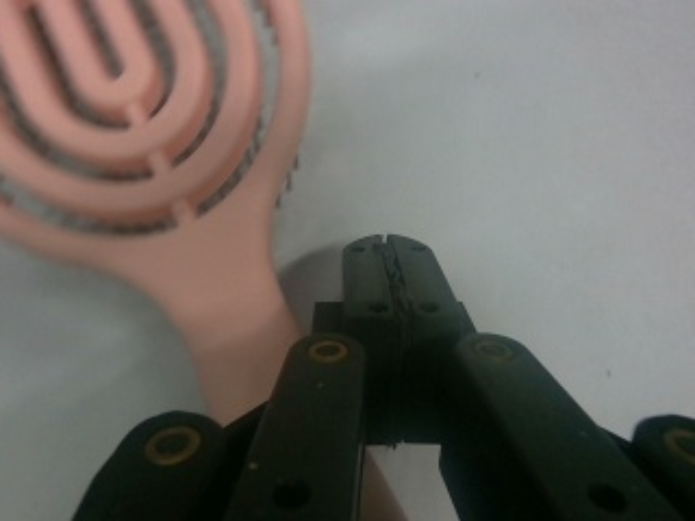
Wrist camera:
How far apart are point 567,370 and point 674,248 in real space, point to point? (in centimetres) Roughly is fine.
Just about 5cm.
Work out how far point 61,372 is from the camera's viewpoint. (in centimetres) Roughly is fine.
10cm or so.
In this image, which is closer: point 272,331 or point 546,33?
Point 272,331, by the look of it.
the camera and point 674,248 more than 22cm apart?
No
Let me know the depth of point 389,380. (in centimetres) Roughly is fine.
Close to 7cm.
